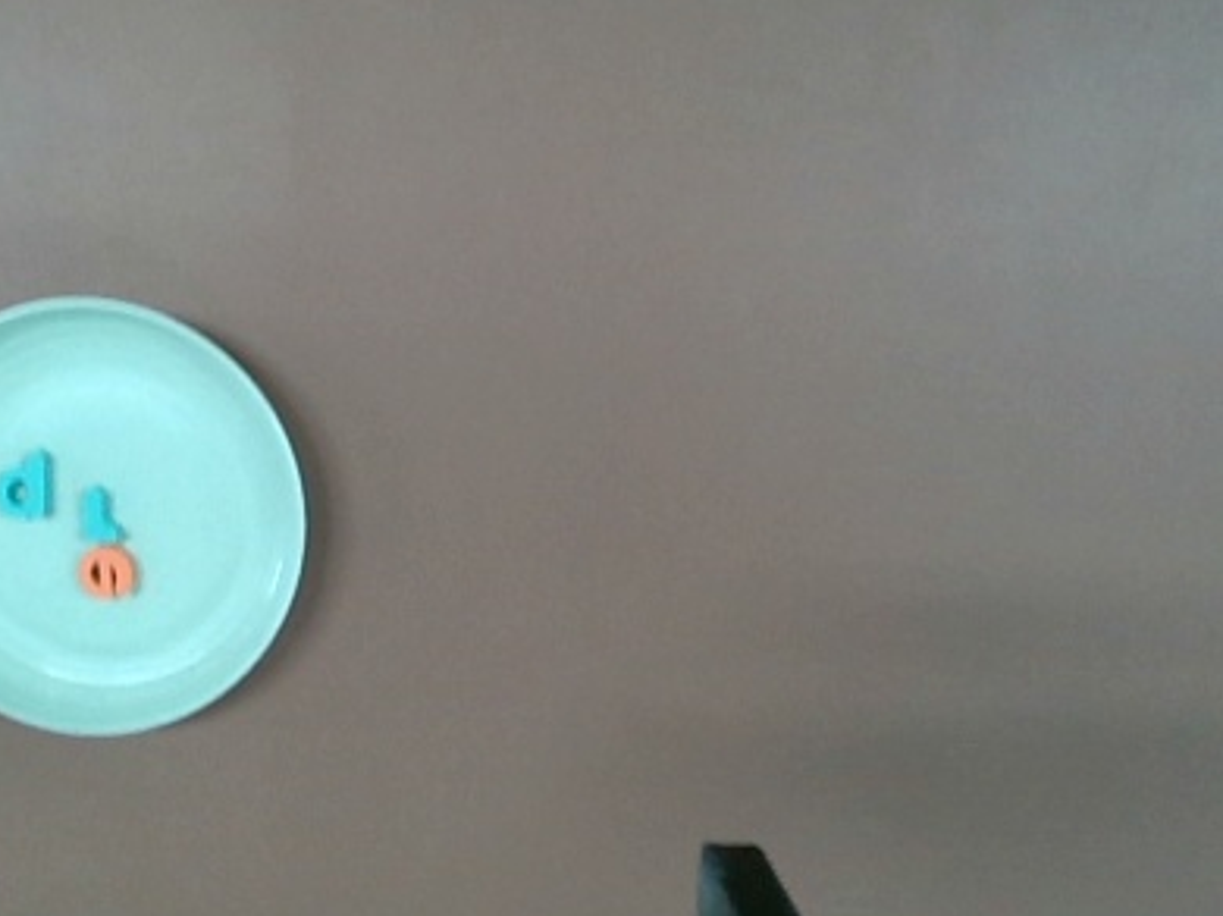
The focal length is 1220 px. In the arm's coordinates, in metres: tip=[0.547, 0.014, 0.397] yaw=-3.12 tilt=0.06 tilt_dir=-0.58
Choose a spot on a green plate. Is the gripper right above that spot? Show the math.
Green plate: pixel (145, 415)
Where the gripper would land: (448, 487)
Error right in the picture ~ -0.139 m
Error up in the picture ~ 0.035 m
Picture right, in the arm's axes = (cos(yaw), sin(yaw)) = (cos(-3.12), sin(-3.12)) = (-1.000, -0.022)
Picture up, in the arm's axes = (-sin(yaw), cos(yaw)) = (0.022, -1.000)
Move = error right * picture right + error up * picture up = -0.139 * (-1.000, -0.022) + 0.035 * (0.022, -1.000) = (0.140, -0.032) m
Target = tip + move = (0.547, 0.014) + (0.140, -0.032) = (0.687, -0.018) m
Distance to move = sqrt(0.140**2 + (-0.032)**2) = 0.144 m
Lined up (within 0.02 m)? 0.144 >= 0.02, so no
